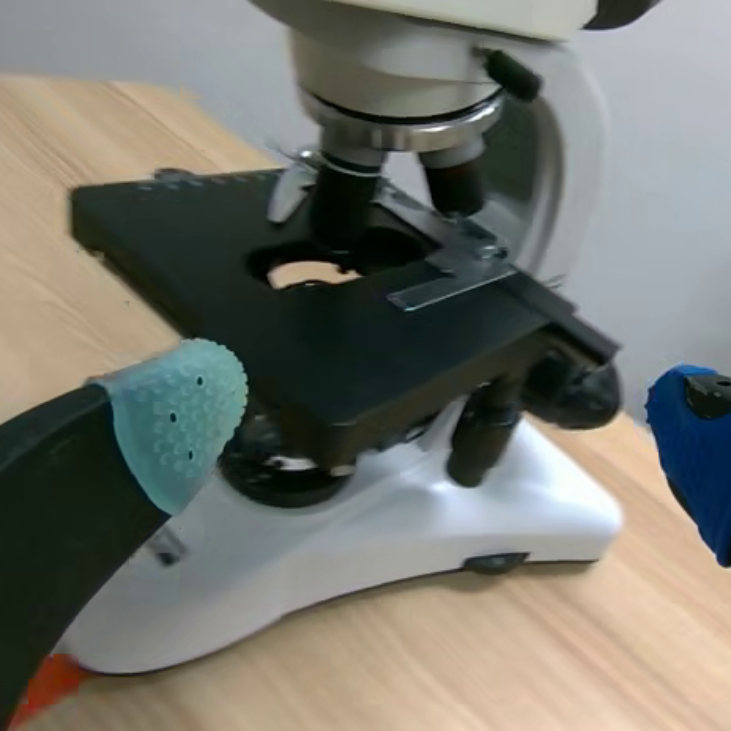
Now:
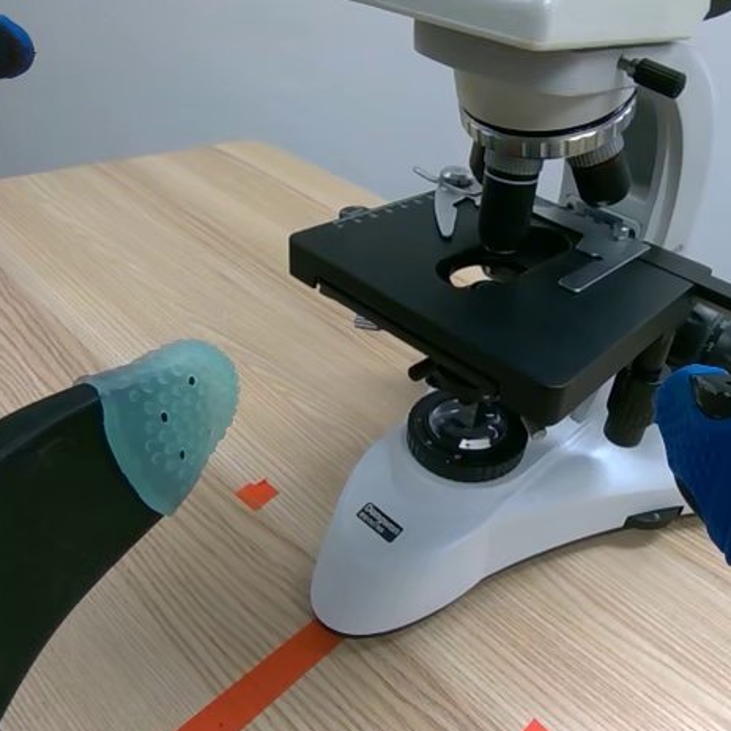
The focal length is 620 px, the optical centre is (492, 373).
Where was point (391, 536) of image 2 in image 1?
[173, 559]
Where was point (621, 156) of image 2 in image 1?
[479, 162]
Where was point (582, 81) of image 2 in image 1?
[421, 61]
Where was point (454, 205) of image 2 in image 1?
[303, 188]
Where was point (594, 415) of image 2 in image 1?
[440, 446]
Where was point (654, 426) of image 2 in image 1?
[509, 464]
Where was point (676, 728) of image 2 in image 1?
out of view
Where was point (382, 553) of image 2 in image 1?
[158, 580]
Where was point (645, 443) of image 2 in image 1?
[492, 483]
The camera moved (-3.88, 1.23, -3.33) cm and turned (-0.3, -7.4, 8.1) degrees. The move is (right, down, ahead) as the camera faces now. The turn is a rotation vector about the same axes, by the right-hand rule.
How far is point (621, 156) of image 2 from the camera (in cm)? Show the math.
Match in image 1: (479, 162)
Lens distortion: small
Without the rotation = (479, 162) rotated by (0.3, 7.4, -8.1) degrees = (529, 156)
Parallax in x = 529 - 621 = -92 px
Pixels from centre = 529 - 492 = 37 px
Depth = (focal length × move right - pixels from centre × move ahead) / parallax = (620 × (-3.88) - 37 × (-3.33)) / (-92) = (-2405.6 - (-123.21)) / (-92) = -2282.39 / (-92) = 24.8 cm
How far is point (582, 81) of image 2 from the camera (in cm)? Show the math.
Match in image 1: (421, 61)
Lens distortion: small
Without the rotation = (421, 61) rotated by (0.3, 7.4, -8.1) degrees = (458, 68)
Parallax in x = 458 - 582 = -124 px
Pixels from centre = 458 - 492 = -34 px
Depth = (focal length × move right - pixels from centre × move ahead) / parallax = (620 × (-3.88) - (-34) × (-3.33)) / (-124) = (-2405.6 - 113.22) / (-124) = -2518.82 / (-124) = 20.3 cm
